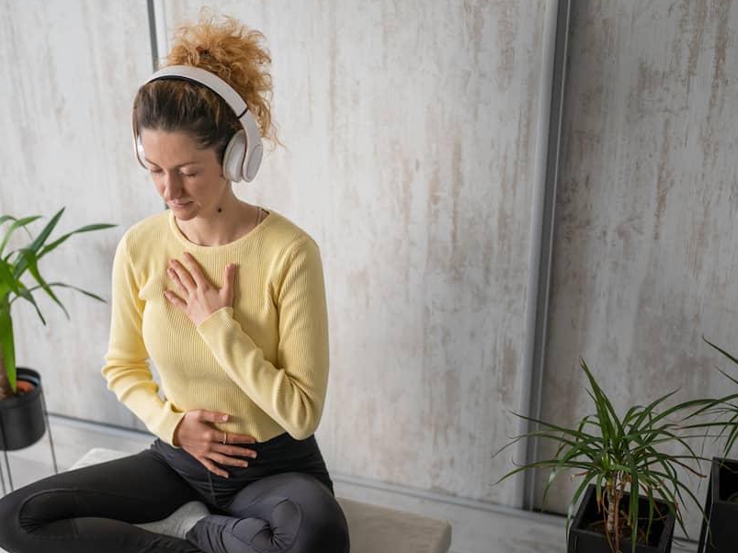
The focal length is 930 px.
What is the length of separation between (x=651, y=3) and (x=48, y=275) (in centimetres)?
164

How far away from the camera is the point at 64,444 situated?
8.63 feet

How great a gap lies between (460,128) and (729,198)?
0.54 m

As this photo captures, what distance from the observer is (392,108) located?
1.98 m

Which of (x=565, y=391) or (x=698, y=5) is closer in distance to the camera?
(x=698, y=5)

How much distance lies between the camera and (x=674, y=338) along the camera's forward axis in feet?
6.57

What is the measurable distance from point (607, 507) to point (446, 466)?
2.10ft

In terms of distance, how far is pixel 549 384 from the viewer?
2.13 m

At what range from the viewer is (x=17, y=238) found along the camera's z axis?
2.44 meters

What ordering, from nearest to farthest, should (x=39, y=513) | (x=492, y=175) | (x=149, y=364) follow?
(x=39, y=513), (x=492, y=175), (x=149, y=364)

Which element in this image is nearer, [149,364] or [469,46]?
[469,46]

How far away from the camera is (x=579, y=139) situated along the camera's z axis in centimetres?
191

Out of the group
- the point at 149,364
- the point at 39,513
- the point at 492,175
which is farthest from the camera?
the point at 149,364

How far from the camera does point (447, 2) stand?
1867mm

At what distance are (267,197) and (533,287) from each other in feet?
2.08

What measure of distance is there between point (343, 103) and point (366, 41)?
5.6 inches

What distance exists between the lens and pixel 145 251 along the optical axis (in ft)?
5.70

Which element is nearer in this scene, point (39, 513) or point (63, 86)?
point (39, 513)

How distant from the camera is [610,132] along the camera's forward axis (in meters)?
1.88

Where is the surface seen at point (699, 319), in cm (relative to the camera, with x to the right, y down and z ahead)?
(68, 9, 197)

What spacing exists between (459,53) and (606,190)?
0.41m

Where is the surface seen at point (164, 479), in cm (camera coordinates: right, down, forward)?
(-40, 39, 178)

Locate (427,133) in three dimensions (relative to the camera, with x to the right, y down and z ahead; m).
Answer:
(0.12, -0.30, 1.98)
